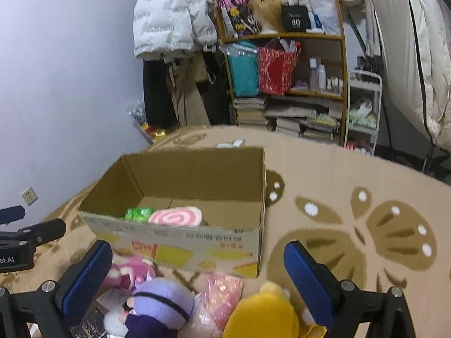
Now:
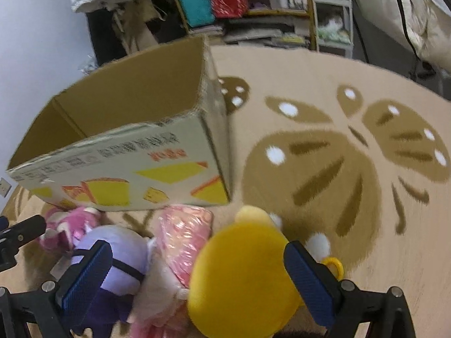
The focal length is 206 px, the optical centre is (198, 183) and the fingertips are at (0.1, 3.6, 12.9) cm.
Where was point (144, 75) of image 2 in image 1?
[209, 166]
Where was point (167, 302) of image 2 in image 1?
[205, 337]
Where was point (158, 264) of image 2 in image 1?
[202, 311]
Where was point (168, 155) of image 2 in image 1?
[231, 246]
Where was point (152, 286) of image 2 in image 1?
[195, 325]
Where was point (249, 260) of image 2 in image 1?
[267, 315]
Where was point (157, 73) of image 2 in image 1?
[220, 167]
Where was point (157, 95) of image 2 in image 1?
[214, 183]
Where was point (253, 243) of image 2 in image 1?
[271, 306]
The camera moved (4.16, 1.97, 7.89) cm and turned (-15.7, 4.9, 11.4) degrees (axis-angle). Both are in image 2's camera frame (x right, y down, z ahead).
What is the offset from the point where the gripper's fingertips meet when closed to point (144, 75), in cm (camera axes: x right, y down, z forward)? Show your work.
Match in image 1: (209, 166)
Lens distortion: too large to triangulate
Depth by eye ≈ 21.8 cm
Right of the camera ≈ -6.5 cm
Down from the camera ≈ -13.0 cm
From the fingertips = (right, down, depth) − fingertips = (-6.5, -13.0, 21.8) − (0.1, 3.6, 12.9) = (-6.6, -16.6, 8.9) cm
If I closed now, would that point be between the fingertips? no
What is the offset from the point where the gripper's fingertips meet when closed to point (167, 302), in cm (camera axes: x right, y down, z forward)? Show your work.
Match in image 1: (205, 337)
Lens distortion: too large to triangulate
Depth by eye ≈ 12.9 cm
Right of the camera ≈ -2.2 cm
Down from the camera ≈ 8.6 cm
From the fingertips = (right, down, depth) − fingertips = (-2.2, 8.6, 12.9) − (0.1, 3.6, 12.9) = (-2.3, 5.0, 0.0) cm
If I closed now, would that point be between the fingertips? no
